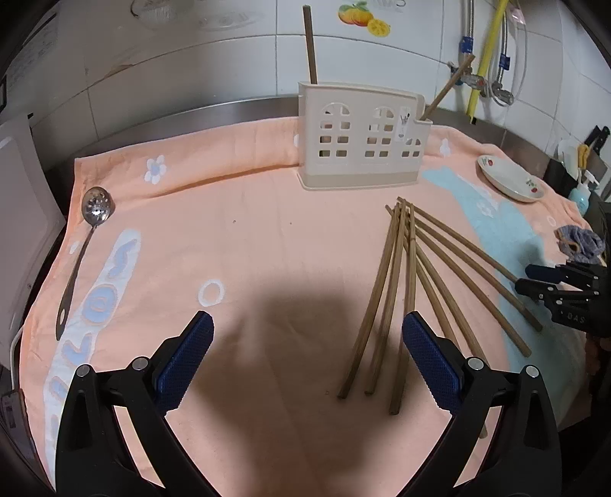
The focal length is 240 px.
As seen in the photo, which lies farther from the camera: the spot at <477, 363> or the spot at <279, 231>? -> the spot at <279, 231>
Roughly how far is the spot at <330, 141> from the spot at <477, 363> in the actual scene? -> 27.3 centimeters
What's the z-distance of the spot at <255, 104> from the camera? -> 29.8 centimeters
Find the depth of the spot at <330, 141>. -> 26.9 centimeters
